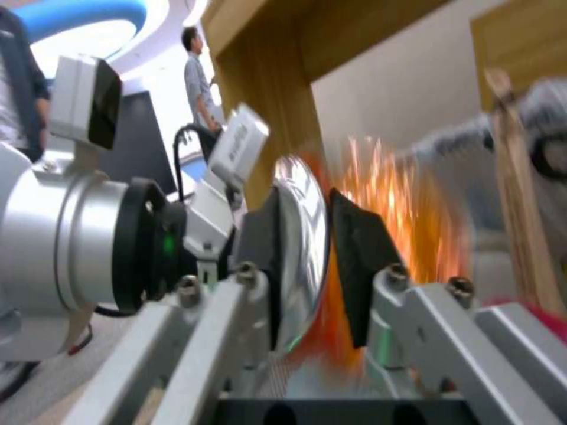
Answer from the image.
**Using depth, how far is point (191, 215) from point (5, 205)? Give it in millimeters. No need to be exact.**
about 92 mm

**Depth reading at point (54, 213)? Give it in millimeters. No need to be exact.**
about 149 mm

**Camera distance of point (5, 205)? Give it in millimeters. No need to be exact.**
about 146 mm

**Report the depth value at point (180, 233). Give it in millimeters. No need to be exact.**
about 166 mm

